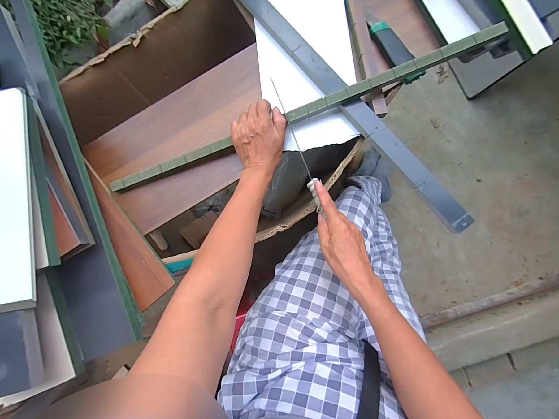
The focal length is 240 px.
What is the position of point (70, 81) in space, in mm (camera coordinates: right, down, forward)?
(-408, -249, 462)

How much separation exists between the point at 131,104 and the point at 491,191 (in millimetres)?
1287

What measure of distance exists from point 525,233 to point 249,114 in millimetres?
1171

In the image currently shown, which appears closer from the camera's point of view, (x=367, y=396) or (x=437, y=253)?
(x=367, y=396)

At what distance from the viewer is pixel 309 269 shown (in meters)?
0.410

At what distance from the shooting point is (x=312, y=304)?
0.379 m

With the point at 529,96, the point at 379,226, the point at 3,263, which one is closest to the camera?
the point at 3,263

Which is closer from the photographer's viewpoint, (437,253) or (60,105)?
(60,105)

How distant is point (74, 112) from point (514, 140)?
4.894 ft

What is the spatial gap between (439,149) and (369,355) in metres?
0.979

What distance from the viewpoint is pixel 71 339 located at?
36.2cm

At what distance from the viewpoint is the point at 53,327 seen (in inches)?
13.82

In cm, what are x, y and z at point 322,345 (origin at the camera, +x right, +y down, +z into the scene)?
(6.3, 20.0, 34.8)

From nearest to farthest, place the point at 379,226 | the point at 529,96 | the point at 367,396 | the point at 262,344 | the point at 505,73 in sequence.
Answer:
the point at 367,396, the point at 262,344, the point at 379,226, the point at 505,73, the point at 529,96

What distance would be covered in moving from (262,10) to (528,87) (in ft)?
4.038

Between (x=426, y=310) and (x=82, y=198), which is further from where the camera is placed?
(x=426, y=310)

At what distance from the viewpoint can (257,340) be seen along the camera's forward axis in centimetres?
36.2

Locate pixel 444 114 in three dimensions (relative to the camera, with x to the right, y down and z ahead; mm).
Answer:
(710, -407, 1019)

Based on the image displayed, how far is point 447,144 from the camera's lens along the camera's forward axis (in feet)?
3.283

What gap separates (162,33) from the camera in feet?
1.627

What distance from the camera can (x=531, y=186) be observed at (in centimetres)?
95.4

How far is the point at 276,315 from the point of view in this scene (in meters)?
0.374

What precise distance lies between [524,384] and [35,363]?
166.1cm
